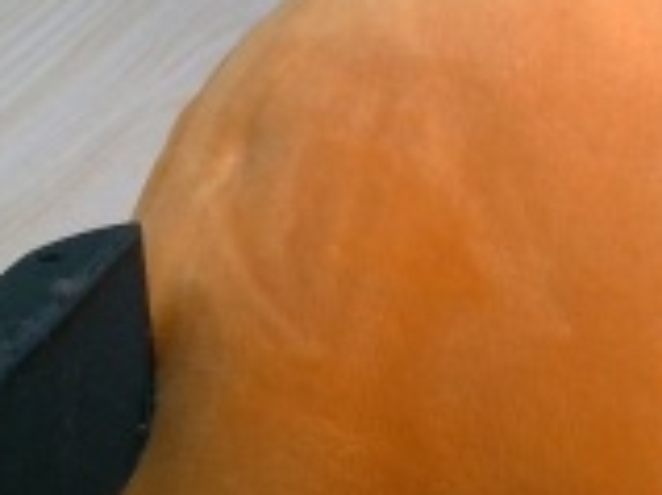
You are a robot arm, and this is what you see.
[request] Distance of the spot at pixel <256, 455> relative to the spot at pixel <539, 10> in millimetres? Roughly is fine. Use a full sentence.
[reply] The 3D distance between the spot at pixel <539, 10> and the spot at pixel <256, 455> comes to 51 mm.
[request] How much distance separates the camera from the spot at pixel <276, 488> in millimetres? Roughly is fine. Use a full sentence.
[reply] Along the camera's viewing axis, the spot at pixel <276, 488> is 84 mm out.
[request] Where along the depth axis is the spot at pixel <630, 434>, counting from the camera in millimetres? Roughly is fine. Use a full sentence.
[reply] Along the camera's viewing axis, the spot at pixel <630, 434> is 75 mm out.
[request] Estimate the true distance between the spot at pixel <505, 155> and the spot at pixel <630, 434>. In millimetres, please. Roughly is fine. Use a full sentence.
[reply] The distance separating the spot at pixel <505, 155> and the spot at pixel <630, 434> is roughly 27 mm.
[request] Report the depth value at the spot at pixel <505, 155>. In millimetres, please. Roughly is fine. Use a full sentence.
[reply] From the lens, the spot at pixel <505, 155> is about 82 mm away.
